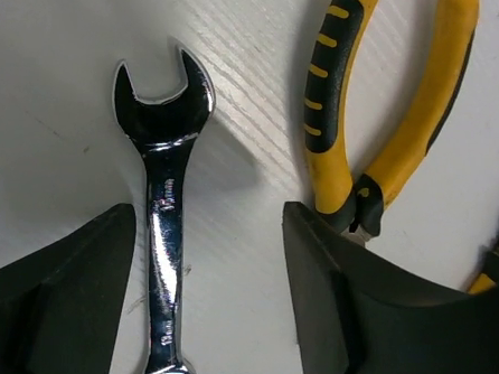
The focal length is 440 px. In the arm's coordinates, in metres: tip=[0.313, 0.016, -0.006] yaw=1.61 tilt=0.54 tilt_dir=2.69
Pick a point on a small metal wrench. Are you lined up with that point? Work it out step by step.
Small metal wrench: pixel (161, 236)
Spot straight below the gripper: (201, 201)
Error right in the image: about -0.015 m
Error up in the image: about -0.011 m
Image right, in the arm's axes = (cos(yaw), sin(yaw)) = (cos(1.61), sin(1.61)) = (-0.039, 0.999)
Image up, in the arm's axes = (-sin(yaw), cos(yaw)) = (-0.999, -0.039)
Move = error right * image right + error up * image up = -0.015 * (-0.039, 0.999) + (-0.011) * (-0.999, -0.039) = (0.012, -0.015) m
Goal = tip + move = (0.313, 0.016) + (0.012, -0.015) = (0.325, 0.001) m
Length of the move = sqrt(0.012^2 + (-0.015)^2) = 0.019 m
Lined up (within 0.02 m)? 0.019 < 0.02, so yes
